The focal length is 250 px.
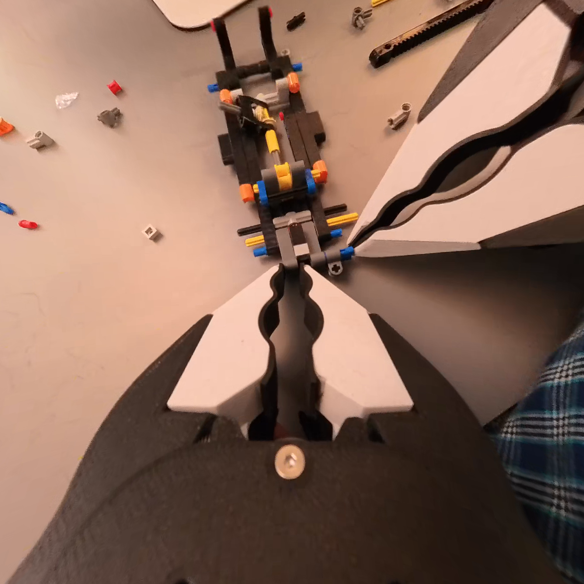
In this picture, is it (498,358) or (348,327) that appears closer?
(348,327)

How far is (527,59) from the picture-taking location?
0.253 feet

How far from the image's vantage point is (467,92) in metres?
0.089

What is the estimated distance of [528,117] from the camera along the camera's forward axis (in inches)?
3.16

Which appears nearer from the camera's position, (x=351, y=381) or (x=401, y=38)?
(x=351, y=381)

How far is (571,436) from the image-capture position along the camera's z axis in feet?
0.289

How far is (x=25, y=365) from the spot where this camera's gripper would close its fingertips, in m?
0.186

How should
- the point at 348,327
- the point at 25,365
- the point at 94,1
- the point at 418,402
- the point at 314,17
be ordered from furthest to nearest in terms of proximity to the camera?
the point at 94,1, the point at 314,17, the point at 25,365, the point at 348,327, the point at 418,402

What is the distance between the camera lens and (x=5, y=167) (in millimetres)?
200

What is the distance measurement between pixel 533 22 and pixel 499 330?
4.96 inches

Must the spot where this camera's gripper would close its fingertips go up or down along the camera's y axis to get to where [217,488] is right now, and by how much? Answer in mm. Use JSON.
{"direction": "down", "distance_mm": 52}

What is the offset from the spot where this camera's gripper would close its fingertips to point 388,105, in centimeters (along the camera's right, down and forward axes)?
(6.8, -11.7, 2.2)

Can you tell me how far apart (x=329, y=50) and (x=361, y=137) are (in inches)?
3.34

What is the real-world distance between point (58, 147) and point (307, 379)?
0.871 feet

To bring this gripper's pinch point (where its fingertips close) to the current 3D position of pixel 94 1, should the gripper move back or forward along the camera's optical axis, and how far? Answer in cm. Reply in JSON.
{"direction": "forward", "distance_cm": 8.2}

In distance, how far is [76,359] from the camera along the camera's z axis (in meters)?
0.157

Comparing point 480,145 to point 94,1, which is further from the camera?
point 94,1

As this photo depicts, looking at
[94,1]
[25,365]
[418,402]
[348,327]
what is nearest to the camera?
[418,402]

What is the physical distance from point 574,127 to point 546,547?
13.8 centimetres

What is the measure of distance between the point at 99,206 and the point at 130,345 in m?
0.108

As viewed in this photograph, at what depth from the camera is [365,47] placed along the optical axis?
0.187m

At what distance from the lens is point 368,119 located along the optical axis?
173 millimetres

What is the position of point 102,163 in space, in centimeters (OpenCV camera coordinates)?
(-14.7, -10.0, 19.0)

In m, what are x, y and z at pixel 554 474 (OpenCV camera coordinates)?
(0.097, 0.068, 0.091)

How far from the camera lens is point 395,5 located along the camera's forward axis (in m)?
0.193

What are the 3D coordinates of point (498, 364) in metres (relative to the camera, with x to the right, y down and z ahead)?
(0.110, 0.039, 0.131)

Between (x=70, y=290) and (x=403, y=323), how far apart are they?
0.219 m
